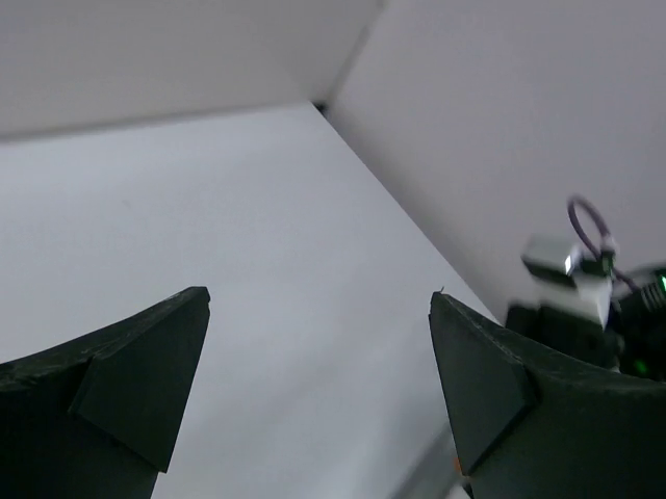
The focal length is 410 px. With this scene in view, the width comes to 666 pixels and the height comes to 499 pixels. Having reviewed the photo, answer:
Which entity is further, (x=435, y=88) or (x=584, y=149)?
(x=435, y=88)

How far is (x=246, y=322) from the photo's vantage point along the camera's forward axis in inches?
23.09

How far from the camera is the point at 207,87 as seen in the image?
735 millimetres

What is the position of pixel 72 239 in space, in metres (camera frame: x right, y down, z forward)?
(-0.345, -0.018, 0.536)

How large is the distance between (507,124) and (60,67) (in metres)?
0.717

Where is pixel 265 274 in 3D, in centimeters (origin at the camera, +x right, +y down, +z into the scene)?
(-10.6, 3.4, 64.9)

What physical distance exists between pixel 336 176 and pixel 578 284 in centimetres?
62.0

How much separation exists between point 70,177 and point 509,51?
0.741 m

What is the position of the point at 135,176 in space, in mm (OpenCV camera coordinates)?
(-310, -121, 639)

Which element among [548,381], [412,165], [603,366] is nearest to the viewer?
[548,381]

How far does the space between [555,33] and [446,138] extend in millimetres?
255

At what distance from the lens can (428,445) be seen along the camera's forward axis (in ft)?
2.008

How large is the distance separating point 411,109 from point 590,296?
65.3 centimetres

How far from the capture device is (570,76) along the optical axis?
26.03 inches

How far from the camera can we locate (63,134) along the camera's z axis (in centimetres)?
61.9

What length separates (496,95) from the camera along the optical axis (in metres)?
0.749

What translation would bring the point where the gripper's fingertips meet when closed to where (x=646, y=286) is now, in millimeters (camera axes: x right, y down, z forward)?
(278, 12, 201)

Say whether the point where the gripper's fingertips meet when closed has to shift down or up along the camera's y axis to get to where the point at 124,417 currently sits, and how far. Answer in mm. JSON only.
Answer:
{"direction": "down", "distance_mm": 21}

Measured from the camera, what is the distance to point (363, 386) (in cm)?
61.8

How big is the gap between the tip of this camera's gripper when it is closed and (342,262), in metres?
0.595

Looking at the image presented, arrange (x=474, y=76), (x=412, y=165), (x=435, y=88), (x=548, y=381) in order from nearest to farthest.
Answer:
(x=548, y=381) → (x=474, y=76) → (x=435, y=88) → (x=412, y=165)

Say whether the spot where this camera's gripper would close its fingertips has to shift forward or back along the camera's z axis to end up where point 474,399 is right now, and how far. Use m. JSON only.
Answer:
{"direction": "back", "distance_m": 0.049}

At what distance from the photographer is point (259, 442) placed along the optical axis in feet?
1.651

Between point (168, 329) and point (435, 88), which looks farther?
point (435, 88)

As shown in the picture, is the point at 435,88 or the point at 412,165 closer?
the point at 435,88

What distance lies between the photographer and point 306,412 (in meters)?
0.553

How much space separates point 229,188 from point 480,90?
0.500 meters
